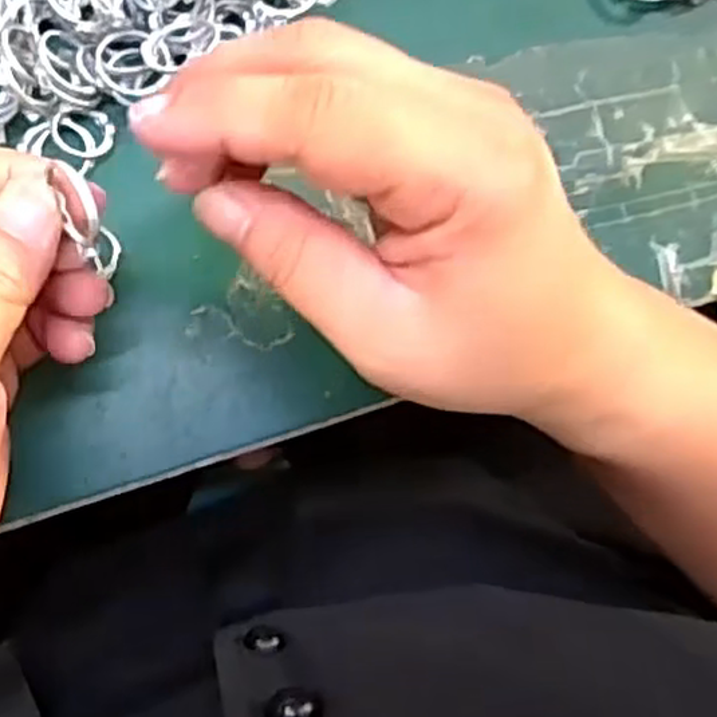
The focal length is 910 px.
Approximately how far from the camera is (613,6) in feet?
1.05

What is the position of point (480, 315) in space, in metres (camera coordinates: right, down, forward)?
(0.025, -0.009, 0.205)

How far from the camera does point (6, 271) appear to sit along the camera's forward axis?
195 millimetres

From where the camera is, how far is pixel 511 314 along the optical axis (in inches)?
8.14

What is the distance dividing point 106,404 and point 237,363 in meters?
0.04

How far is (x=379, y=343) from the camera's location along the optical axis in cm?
20.8

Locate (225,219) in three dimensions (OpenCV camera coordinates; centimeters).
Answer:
(-3.2, -3.3, 21.1)

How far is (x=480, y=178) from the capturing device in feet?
0.62

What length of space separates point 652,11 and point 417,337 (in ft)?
0.59

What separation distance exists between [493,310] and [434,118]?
0.143ft

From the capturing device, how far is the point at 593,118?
311 mm

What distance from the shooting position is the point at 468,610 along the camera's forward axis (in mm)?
241

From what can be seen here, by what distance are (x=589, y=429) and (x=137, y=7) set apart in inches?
7.39

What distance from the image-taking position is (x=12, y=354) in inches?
9.55

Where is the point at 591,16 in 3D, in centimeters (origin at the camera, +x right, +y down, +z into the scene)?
(7.4, -11.3, 31.8)

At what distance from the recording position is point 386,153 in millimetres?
186
